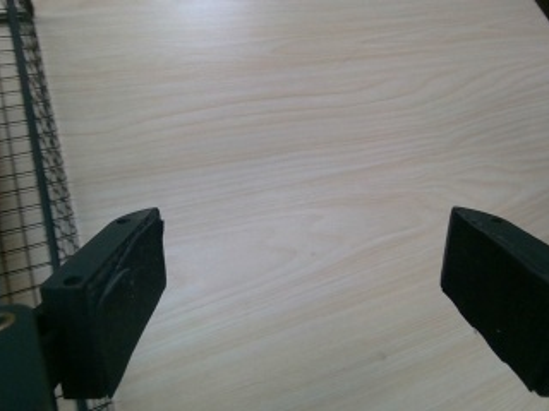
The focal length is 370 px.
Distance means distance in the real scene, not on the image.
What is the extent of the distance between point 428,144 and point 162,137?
235mm

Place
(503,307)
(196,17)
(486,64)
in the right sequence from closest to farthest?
(503,307)
(196,17)
(486,64)

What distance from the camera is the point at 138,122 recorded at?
28.0 centimetres

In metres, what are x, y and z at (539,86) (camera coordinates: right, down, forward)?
(0.296, -0.133, 0.418)

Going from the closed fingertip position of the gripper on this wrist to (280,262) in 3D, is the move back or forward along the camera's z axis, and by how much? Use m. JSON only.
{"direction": "forward", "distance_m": 0.153}

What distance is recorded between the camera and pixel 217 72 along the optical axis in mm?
314

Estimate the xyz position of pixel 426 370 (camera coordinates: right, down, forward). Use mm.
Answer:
(108, 118, 265)

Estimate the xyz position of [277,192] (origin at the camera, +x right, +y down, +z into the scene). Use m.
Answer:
(0.002, -0.010, 0.286)

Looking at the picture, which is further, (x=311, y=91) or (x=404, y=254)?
(x=311, y=91)

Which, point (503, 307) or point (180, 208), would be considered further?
point (180, 208)

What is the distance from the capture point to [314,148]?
0.311m

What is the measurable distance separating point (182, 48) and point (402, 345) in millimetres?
293

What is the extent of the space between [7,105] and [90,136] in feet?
0.197

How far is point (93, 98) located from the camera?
278 millimetres

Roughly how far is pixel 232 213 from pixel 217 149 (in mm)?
53

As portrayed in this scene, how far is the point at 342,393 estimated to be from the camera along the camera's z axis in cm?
24.5

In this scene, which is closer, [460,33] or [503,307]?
[503,307]

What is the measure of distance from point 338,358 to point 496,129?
11.13 inches

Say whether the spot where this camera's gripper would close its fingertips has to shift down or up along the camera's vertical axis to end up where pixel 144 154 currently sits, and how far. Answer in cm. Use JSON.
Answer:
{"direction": "up", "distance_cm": 4.5}

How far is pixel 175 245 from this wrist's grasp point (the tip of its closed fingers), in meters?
0.159

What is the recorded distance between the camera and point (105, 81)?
0.286m

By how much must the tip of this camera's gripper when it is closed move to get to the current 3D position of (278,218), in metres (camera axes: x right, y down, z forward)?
(-0.005, 0.002, 0.165)

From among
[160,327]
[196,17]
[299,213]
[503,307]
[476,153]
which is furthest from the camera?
[476,153]

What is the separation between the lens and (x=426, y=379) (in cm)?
26.2

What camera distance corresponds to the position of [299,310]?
25.7cm

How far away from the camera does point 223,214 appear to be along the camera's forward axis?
269 millimetres
